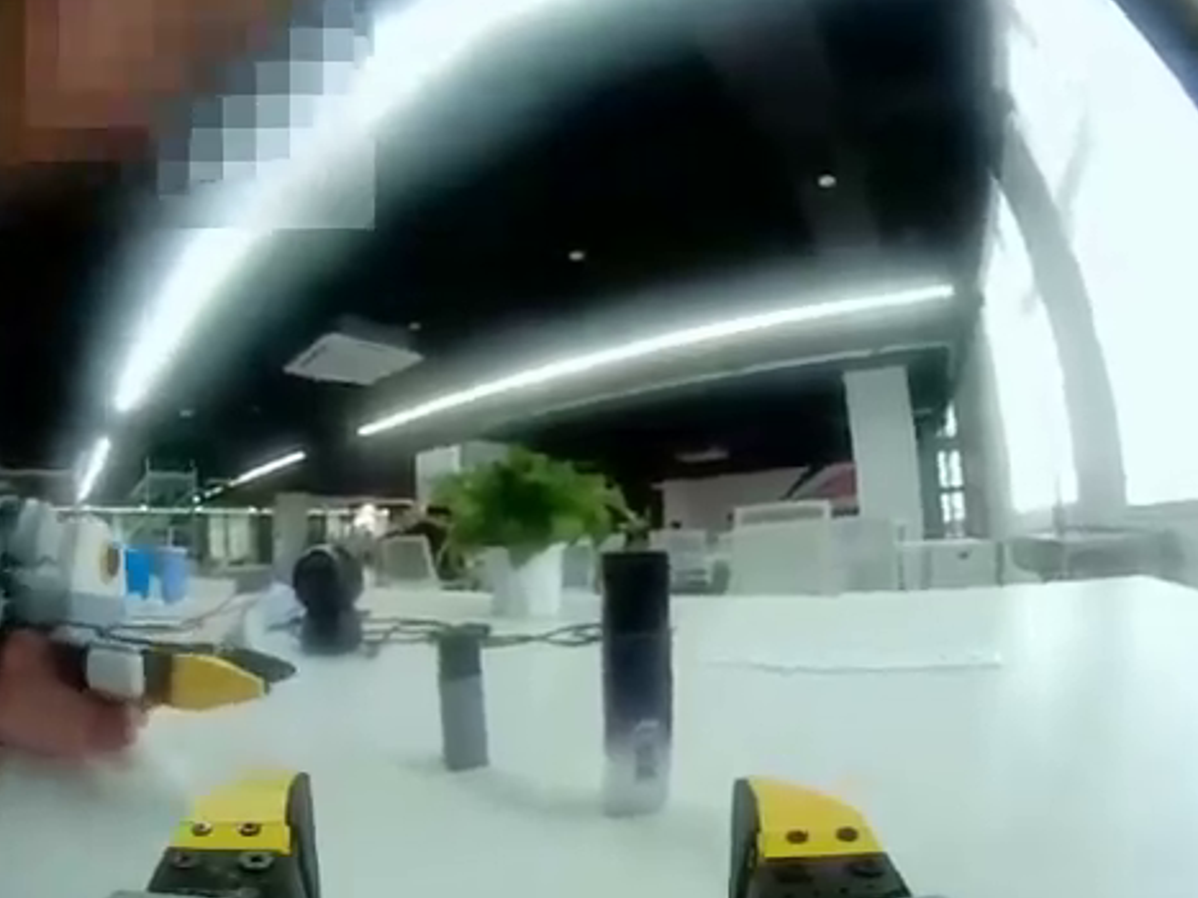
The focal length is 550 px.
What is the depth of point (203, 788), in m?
0.226
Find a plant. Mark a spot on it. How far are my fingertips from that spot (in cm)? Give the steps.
Where the fingertips would meet: pixel (586, 745), depth ≈ 12.8 cm
Plant: pixel (527, 501), depth ≈ 93.3 cm
Ahead = object depth − fingertip depth = 93.3 − 12.8 = 80.5 cm
Right of the fingertips ≈ -3.4 cm
Down from the fingertips ≈ -9.3 cm
Distance = √(ahead² + right² + down²) = √(80.5² + (-3.4)² + (-9.3)²) = 81.1 cm
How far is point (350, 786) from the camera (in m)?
0.258
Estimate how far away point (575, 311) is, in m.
3.593
